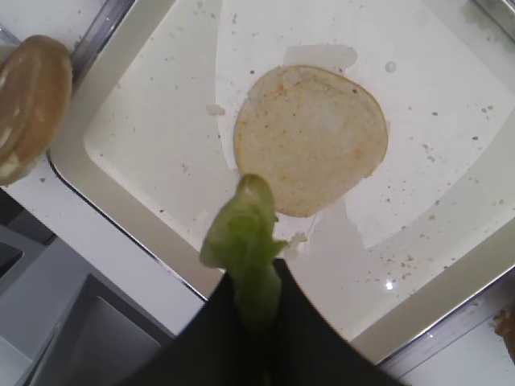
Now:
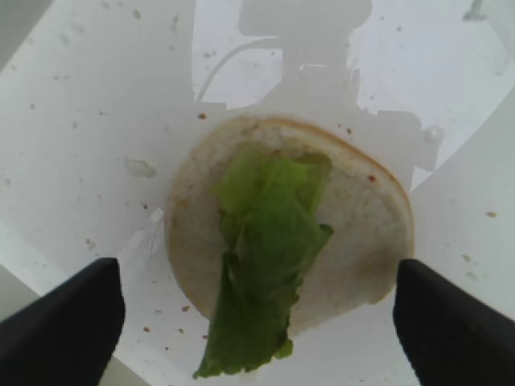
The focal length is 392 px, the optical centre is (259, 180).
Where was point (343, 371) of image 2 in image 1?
[357, 244]
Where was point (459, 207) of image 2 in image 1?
[414, 111]
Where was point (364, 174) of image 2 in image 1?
[350, 89]
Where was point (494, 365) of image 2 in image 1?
on the gripper
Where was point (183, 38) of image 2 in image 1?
[239, 26]
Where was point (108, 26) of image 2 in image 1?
[197, 24]
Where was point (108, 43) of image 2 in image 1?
[197, 34]
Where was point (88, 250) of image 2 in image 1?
[183, 172]
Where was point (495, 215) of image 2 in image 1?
[436, 113]
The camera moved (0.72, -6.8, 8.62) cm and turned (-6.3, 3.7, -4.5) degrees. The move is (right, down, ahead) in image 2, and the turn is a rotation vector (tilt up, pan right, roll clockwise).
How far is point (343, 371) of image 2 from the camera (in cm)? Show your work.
Same point in image 1: (357, 244)
Lens distortion: small
With the camera's turn undone = (357, 244) rotated by (6.3, -3.7, 4.5) degrees = (326, 206)
Parallax in y = 206 − 371 = -165 px
Pixels from centre = 206 − 180 = 26 px
Depth = (focal length × move down − pixels from centre × move ahead) / parallax = (392 × (-6.8) − 26 × 8.62) / (-165) = (-2665.6 − 224.12) / (-165) = -2889.72 / (-165) = 17.5 cm
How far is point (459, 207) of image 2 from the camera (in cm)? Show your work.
Same point in image 1: (414, 111)
Lens distortion: small
With the camera's turn undone = (414, 111) rotated by (6.3, -3.7, 4.5) degrees = (395, 79)
Parallax in y = 79 − 207 = -128 px
Pixels from centre = 79 − 180 = -101 px
Depth = (focal length × move down − pixels from centre × move ahead) / parallax = (392 × (-6.8) − (-101) × 8.62) / (-128) = (-2665.6 − (-870.62)) / (-128) = -1794.98 / (-128) = 14.0 cm
